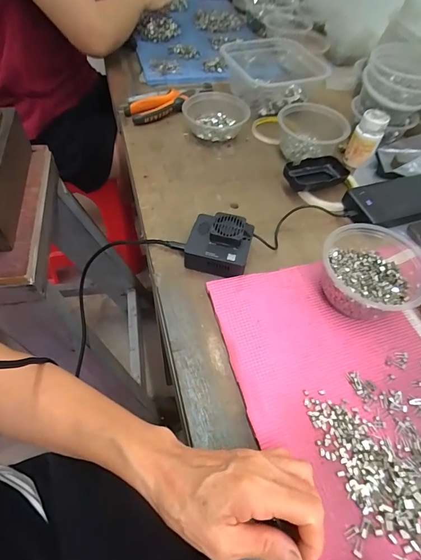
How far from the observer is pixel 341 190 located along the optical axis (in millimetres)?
539

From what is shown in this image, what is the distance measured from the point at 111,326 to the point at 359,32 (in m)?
1.07

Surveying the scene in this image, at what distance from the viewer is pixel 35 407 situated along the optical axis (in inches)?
11.18

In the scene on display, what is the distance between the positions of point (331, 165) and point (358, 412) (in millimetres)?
389

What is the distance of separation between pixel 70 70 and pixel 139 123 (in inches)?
9.44

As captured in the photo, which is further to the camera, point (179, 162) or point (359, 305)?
point (179, 162)

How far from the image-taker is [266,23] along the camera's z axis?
31.20 inches

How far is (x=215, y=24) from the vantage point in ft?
2.71

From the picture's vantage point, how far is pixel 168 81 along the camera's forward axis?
68.1 cm

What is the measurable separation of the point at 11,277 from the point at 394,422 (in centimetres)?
48.3

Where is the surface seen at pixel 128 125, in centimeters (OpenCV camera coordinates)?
(-14.3, -27.0, 58.2)

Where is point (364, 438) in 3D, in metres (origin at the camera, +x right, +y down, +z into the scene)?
(0.144, 0.149, 0.313)

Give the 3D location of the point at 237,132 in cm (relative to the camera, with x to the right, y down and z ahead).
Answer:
(4.6, -25.5, 57.6)

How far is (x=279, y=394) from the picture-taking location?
334 mm

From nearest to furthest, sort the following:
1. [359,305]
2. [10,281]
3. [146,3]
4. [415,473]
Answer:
[415,473], [359,305], [10,281], [146,3]

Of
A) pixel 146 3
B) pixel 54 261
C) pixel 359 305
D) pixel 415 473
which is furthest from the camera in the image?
pixel 54 261

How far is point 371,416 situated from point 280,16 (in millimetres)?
950

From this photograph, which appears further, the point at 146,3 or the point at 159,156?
the point at 146,3

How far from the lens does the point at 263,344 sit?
0.37m

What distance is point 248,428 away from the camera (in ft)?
1.05

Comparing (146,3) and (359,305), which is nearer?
(359,305)

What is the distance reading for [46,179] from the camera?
0.55 m

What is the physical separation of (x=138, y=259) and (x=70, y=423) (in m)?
0.95
